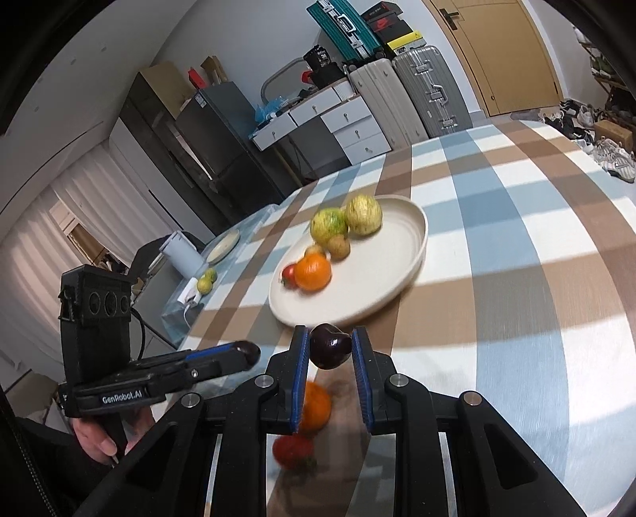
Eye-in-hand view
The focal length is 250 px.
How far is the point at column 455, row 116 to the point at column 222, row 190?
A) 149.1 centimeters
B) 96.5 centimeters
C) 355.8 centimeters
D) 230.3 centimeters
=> D
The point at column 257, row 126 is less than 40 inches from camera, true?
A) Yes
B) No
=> B
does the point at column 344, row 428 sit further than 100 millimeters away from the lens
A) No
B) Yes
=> B
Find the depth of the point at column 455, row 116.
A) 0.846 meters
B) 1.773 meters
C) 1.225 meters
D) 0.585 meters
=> C
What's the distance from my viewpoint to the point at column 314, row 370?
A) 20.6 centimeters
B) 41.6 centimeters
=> A
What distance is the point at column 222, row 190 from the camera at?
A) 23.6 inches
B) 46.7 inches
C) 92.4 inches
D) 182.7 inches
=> C
